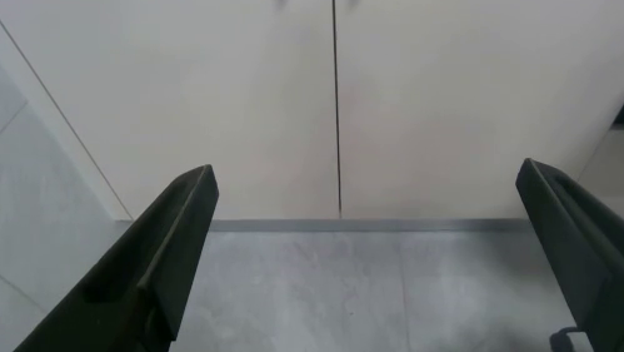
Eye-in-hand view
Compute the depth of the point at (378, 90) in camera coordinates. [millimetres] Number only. 548
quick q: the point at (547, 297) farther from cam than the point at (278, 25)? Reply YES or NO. YES.
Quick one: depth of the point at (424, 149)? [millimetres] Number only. 627
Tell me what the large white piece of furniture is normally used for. Storing things
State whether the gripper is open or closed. Open
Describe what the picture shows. Two dark gripper fingers are spread apart in front of a pair of plain white cabinet doors above a grey tiled floor.
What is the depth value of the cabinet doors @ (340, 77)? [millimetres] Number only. 535
